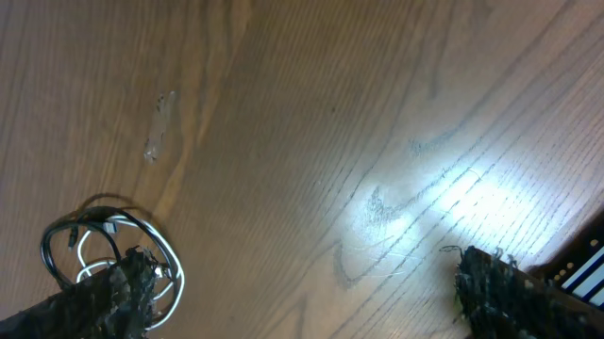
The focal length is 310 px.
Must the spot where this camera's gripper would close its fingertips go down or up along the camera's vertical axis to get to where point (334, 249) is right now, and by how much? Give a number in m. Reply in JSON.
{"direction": "down", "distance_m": 0.054}

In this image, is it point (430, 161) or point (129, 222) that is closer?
point (430, 161)

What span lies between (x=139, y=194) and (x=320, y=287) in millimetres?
232

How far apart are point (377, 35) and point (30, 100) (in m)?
0.356

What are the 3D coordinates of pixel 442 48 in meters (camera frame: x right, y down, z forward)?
(0.122, -0.103, 0.261)

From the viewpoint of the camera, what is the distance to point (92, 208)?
0.354 metres

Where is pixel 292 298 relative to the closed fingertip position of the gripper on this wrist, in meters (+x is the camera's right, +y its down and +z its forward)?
(-0.008, 0.121, 0.270)

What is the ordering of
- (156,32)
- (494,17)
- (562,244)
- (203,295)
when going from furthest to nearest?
1. (203,295)
2. (562,244)
3. (156,32)
4. (494,17)

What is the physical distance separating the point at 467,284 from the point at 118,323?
3.91 inches

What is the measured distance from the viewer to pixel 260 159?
1.023 ft

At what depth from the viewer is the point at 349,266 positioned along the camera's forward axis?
341 millimetres

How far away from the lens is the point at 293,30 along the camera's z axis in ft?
0.882

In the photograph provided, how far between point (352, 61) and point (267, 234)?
19.9cm

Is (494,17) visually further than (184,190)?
No

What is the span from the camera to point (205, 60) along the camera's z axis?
0.937ft

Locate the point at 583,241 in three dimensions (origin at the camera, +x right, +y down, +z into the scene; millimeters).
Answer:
(283, 73, 302)

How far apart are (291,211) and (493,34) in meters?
0.244

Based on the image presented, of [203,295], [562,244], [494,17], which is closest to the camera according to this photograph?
[494,17]

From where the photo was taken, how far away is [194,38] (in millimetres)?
280

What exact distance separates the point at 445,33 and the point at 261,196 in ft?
0.749

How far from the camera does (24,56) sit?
303 mm

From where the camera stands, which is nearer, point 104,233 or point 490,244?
point 490,244

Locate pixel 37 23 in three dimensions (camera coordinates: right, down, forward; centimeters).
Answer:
(-25.1, -14.0, 29.1)

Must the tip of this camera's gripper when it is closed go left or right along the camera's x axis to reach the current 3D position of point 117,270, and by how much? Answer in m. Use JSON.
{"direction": "left", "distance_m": 0.046}

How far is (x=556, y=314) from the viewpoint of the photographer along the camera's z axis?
6.1 centimetres

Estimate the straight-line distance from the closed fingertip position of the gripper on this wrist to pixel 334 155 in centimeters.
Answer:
21.5

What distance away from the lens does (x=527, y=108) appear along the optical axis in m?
0.269
